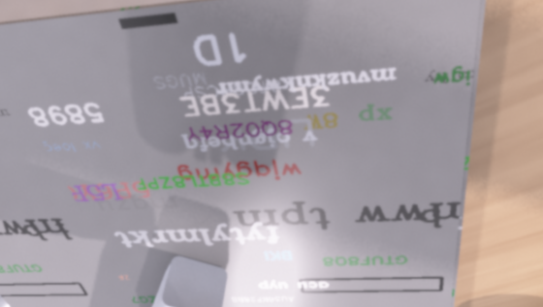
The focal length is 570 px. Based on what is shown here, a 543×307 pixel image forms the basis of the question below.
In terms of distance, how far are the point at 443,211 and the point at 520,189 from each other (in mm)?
49

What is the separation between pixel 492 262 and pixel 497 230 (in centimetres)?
1.5

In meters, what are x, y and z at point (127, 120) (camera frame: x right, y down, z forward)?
(-0.027, -0.006, 0.107)

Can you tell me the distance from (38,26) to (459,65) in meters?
0.070

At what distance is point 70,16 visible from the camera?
0.304 ft

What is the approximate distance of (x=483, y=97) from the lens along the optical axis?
13.4 centimetres

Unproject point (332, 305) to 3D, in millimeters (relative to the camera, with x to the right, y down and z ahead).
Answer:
(15, 38, 143)

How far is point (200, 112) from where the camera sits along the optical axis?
0.104 meters

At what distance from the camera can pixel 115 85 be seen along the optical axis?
0.333 ft

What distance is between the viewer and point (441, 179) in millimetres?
110

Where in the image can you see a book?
(198,137)

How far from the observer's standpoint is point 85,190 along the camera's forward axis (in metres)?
0.121

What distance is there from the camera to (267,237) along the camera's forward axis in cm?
12.7

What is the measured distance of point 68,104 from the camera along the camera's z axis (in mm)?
105
